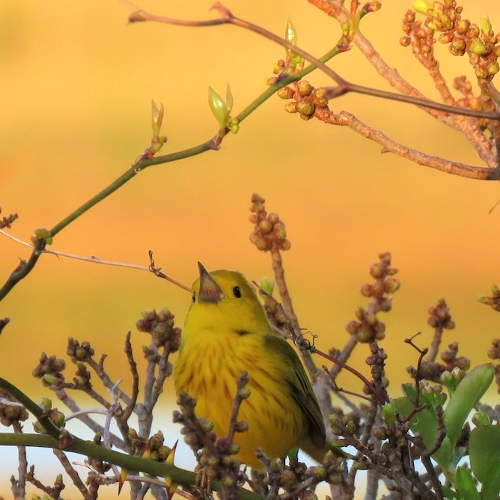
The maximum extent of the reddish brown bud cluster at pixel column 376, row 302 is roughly 0.045m.
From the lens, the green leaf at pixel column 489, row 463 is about 0.574m away.
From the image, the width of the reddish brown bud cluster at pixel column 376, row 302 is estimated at 0.016m.
